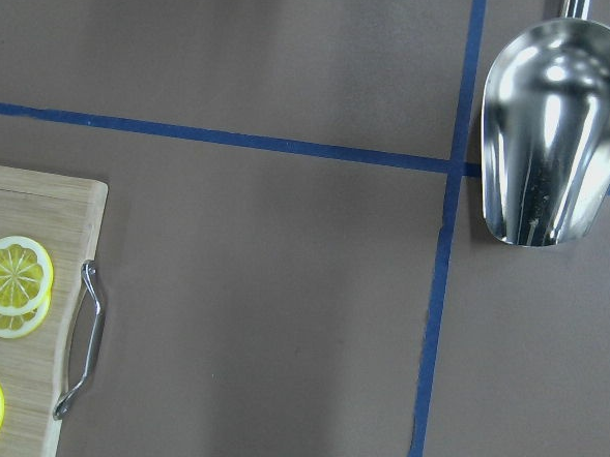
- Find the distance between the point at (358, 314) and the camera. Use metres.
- It's about 0.342 metres away.
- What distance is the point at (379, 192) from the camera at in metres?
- Close to 0.348 metres.
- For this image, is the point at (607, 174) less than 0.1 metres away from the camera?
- No.
